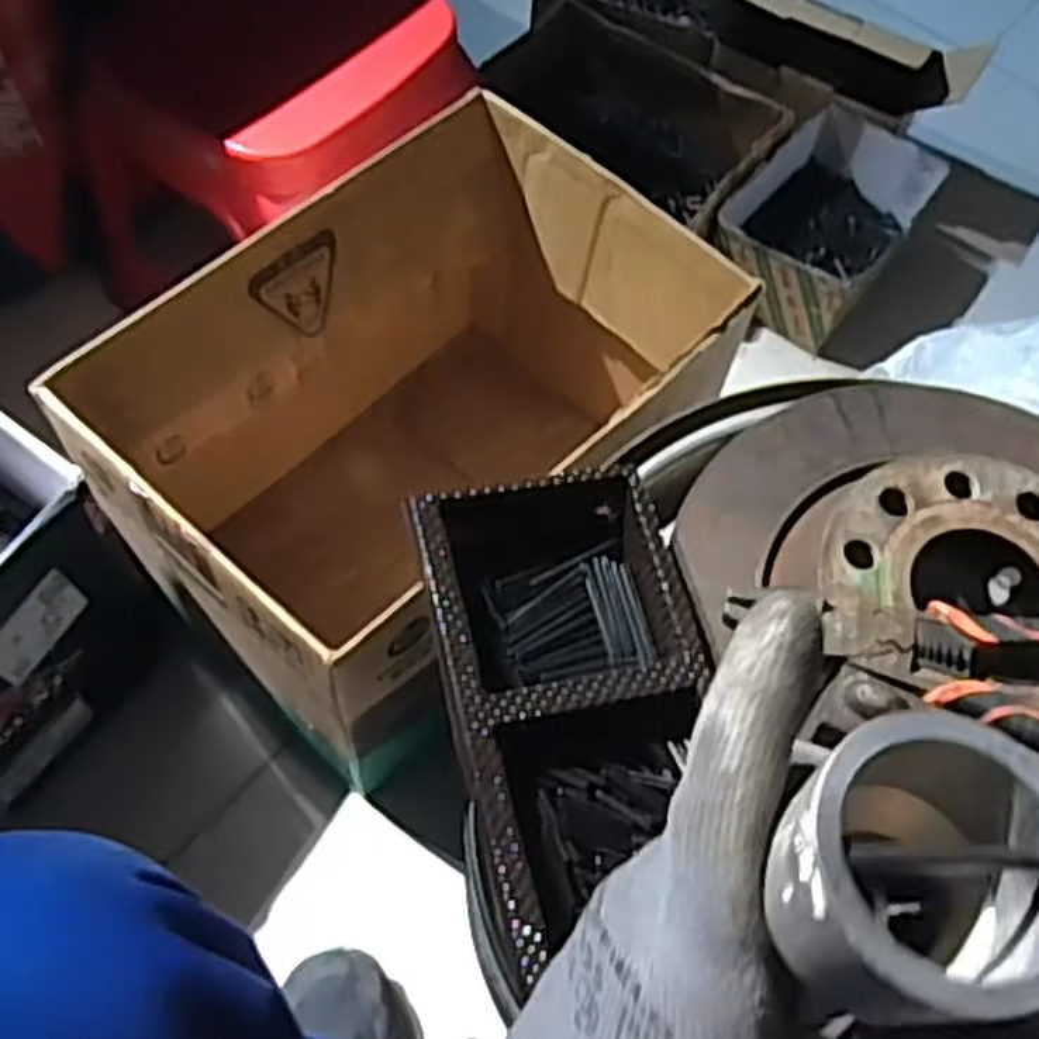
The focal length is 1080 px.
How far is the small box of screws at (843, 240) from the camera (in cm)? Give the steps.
Edge pixels: (899, 137), (763, 324)
Actual span: about 22.7 cm
Span in pixels = sqrt((899 - 763)^2 + (324 - 137)^2) = 231 px
Distance from the camera = focal length * actual span / span in pixels = 1080 * 22.7 / 231 = 106.1 cm
